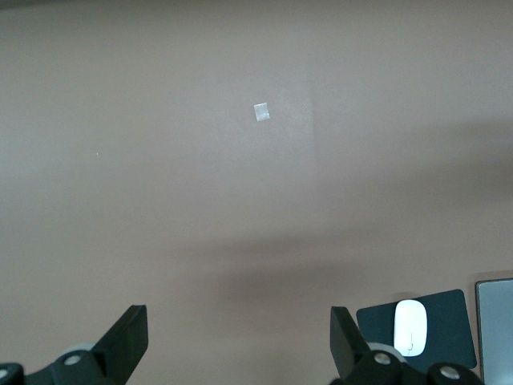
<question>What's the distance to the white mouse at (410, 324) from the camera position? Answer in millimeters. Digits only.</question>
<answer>573</answer>
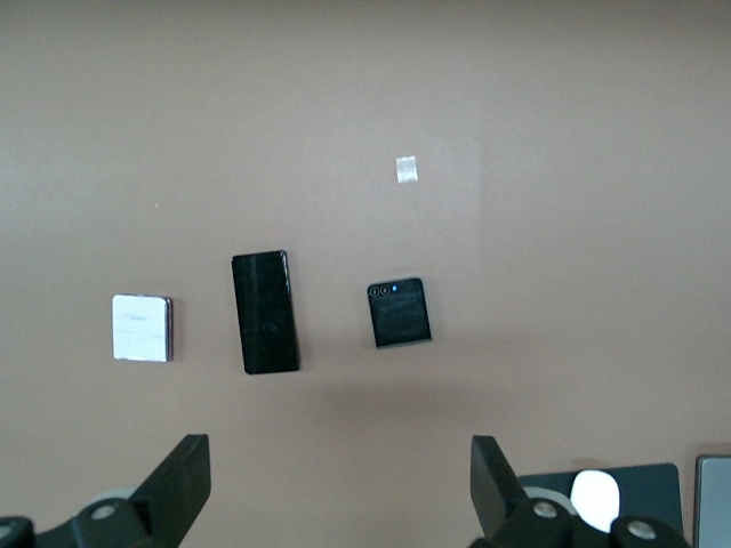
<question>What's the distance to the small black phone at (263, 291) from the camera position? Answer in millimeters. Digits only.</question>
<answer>567</answer>
